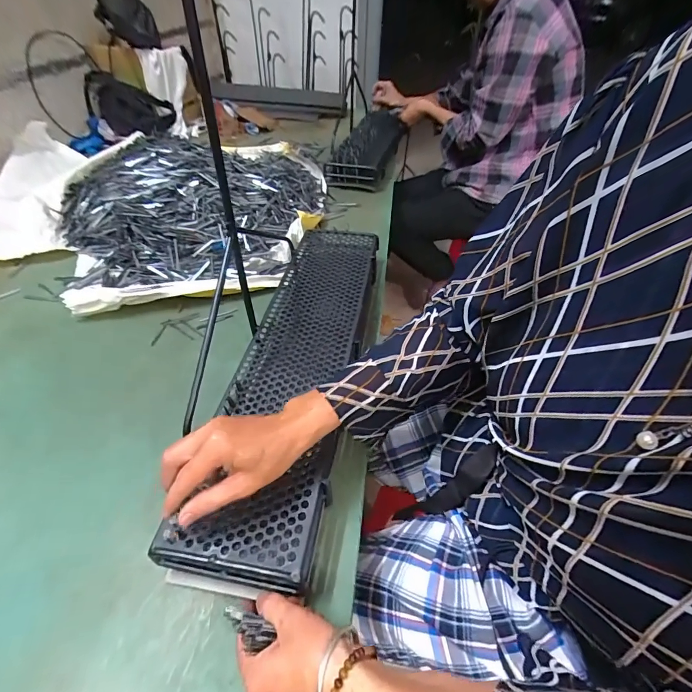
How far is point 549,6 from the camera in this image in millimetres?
865

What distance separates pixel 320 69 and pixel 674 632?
258.6 cm

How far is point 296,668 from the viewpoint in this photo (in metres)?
0.27

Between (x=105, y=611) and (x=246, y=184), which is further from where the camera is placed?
(x=246, y=184)

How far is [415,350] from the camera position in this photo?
38.0 cm

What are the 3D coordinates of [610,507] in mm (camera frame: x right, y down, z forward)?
(158, 96, 223)

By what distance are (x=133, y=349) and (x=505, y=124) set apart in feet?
3.50

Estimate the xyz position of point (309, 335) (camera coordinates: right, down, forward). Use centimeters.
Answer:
(-5.4, -1.5, 54.3)

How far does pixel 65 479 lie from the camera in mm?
459

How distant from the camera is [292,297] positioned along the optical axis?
60.6cm

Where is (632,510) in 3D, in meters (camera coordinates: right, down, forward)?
(0.164, 0.094, 0.213)

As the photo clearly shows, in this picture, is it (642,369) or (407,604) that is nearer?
(642,369)

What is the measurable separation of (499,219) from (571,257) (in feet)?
0.35

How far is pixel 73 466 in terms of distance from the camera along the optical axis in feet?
1.55

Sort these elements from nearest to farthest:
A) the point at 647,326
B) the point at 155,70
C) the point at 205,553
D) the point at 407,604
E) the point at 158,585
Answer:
the point at 647,326
the point at 205,553
the point at 158,585
the point at 407,604
the point at 155,70

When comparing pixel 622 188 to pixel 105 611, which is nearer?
pixel 622 188

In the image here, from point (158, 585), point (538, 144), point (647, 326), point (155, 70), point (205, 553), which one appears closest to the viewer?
point (647, 326)

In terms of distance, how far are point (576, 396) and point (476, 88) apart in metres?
1.07

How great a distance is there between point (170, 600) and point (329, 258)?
1.813ft

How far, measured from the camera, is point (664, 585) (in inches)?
8.11

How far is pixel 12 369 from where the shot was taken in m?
0.57

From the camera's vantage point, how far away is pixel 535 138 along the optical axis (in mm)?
1021

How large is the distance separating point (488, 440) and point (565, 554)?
0.16 metres
